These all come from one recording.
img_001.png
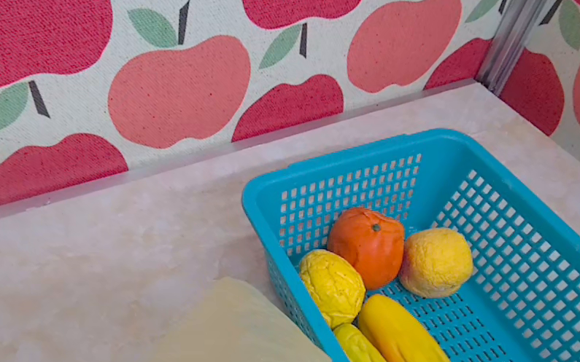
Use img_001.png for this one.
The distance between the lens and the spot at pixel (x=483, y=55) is 886 millimeters.
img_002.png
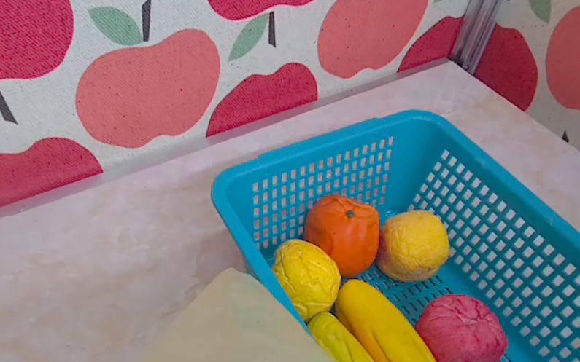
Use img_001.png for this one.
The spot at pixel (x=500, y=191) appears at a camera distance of 530 millimeters.
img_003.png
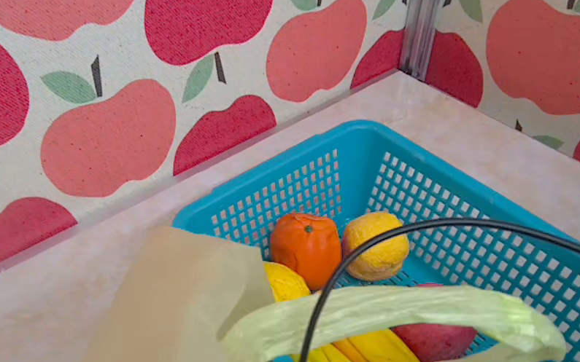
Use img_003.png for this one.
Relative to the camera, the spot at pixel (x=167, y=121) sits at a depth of 653 millimeters.
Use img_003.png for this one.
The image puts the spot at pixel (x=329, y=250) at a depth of 502 millimeters.
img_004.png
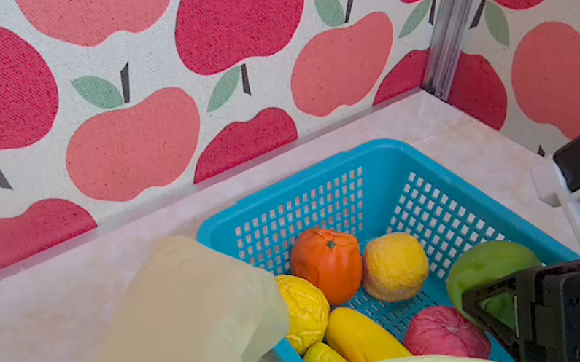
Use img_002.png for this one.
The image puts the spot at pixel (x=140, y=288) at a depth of 475 millimeters.
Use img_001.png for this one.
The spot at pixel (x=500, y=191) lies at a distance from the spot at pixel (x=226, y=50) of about 330 millimeters.
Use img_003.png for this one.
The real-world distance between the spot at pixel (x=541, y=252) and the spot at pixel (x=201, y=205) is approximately 297 millimeters.
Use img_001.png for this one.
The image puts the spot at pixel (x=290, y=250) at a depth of 526 millimeters.
